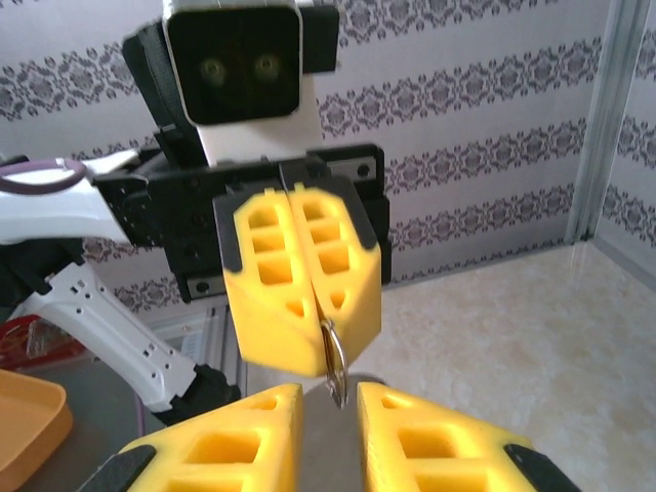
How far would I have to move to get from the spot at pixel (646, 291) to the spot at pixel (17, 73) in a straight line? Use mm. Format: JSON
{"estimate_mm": 1042}
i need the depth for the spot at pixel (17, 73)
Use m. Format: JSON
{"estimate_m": 0.569}
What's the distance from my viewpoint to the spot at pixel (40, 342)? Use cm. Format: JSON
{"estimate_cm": 79.3}
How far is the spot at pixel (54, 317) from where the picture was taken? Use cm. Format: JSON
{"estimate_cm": 41.9}
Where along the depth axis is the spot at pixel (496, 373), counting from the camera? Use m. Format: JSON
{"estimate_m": 0.603}
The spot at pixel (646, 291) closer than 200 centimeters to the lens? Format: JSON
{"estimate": true}
